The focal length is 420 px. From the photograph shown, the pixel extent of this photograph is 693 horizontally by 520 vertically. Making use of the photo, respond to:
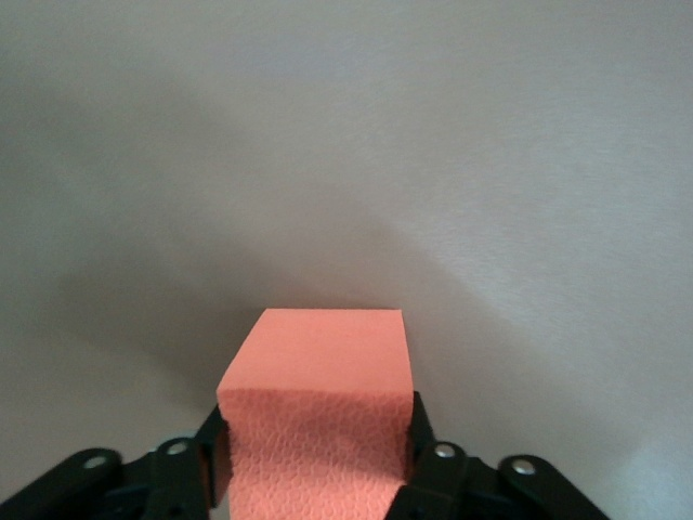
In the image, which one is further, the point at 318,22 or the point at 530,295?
the point at 530,295

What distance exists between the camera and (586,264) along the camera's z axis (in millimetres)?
179

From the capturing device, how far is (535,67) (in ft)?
0.522

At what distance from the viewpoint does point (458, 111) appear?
0.164 metres

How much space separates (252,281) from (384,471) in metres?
0.095

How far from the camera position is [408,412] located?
129 millimetres

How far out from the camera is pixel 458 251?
0.586 feet

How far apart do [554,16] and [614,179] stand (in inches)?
2.64

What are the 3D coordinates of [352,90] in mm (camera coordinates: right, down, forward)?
(1, -68, 163)

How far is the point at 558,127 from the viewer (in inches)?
6.48

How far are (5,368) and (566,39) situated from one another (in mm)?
283

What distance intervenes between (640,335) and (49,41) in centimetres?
27.4

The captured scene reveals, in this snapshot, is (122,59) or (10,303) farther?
(10,303)

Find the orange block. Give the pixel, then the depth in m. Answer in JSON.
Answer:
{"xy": [316, 406], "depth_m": 0.128}

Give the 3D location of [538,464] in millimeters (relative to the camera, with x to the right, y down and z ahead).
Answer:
(48, 51, 106)

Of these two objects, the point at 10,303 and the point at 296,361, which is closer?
the point at 296,361

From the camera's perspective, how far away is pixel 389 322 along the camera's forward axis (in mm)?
173

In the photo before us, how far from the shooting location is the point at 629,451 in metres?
0.202
